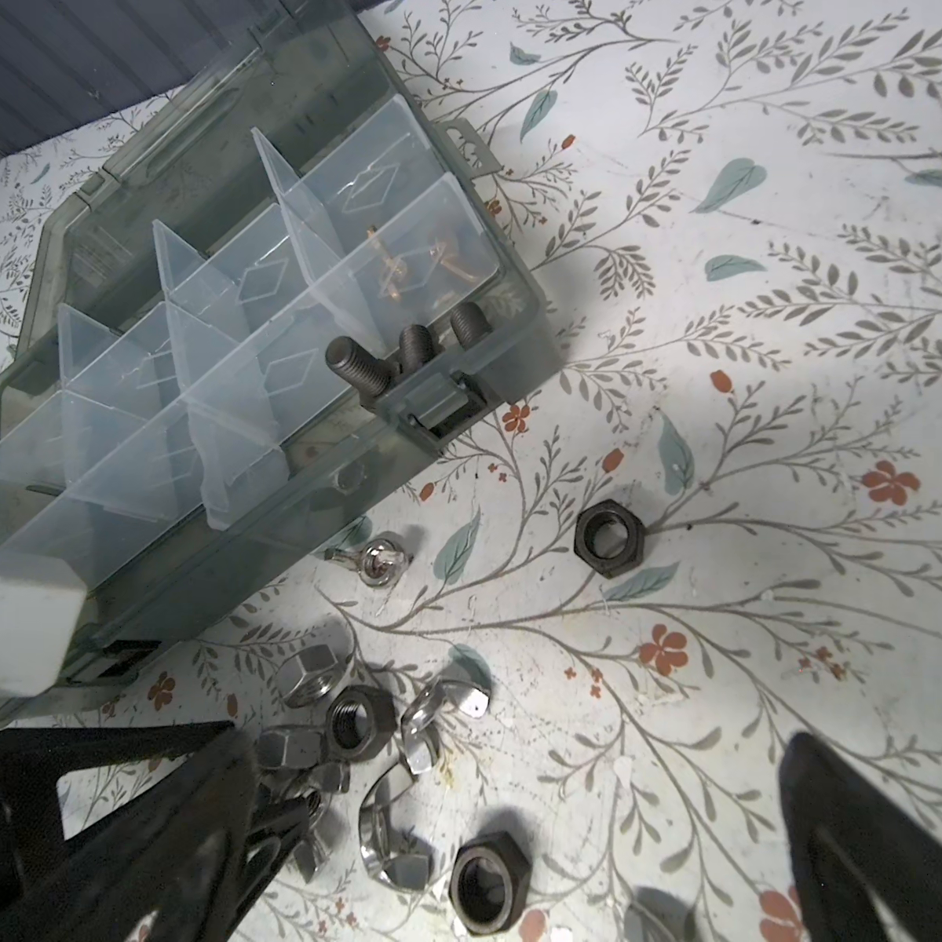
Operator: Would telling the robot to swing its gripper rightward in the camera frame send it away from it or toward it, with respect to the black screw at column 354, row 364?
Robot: Away from it.
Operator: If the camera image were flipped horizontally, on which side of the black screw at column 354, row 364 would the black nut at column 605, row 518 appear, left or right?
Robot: Left.
